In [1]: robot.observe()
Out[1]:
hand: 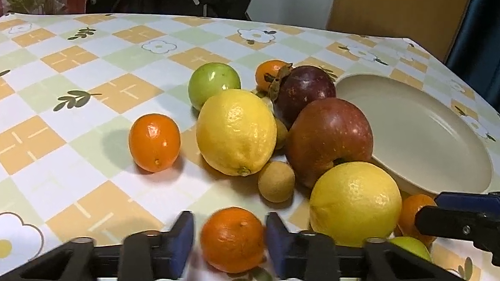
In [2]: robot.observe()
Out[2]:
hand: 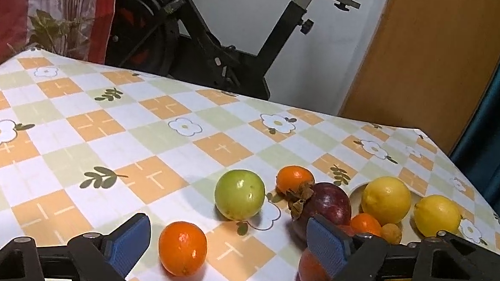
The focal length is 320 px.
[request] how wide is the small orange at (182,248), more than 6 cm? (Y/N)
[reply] N.
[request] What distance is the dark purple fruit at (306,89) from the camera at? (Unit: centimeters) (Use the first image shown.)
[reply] 24.7 cm or so.
